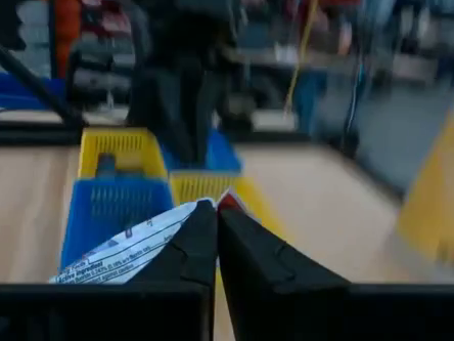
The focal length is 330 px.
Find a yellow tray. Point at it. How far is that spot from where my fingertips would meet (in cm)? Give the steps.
Where the fingertips would meet: at (213, 215), depth ~ 10.9 cm
Yellow tray: at (129, 142), depth ~ 53.7 cm
Ahead = object depth - fingertip depth = 53.7 - 10.9 = 42.8 cm
Right of the fingertips ~ -9.4 cm
Down from the fingertips ~ -4.4 cm
Total distance = sqrt(ahead**2 + right**2 + down**2) = sqrt(42.8**2 + (-9.4)**2 + (-4.4)**2) = 44.0 cm
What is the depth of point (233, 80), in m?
0.291
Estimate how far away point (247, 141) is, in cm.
68.1
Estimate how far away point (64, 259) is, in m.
0.292
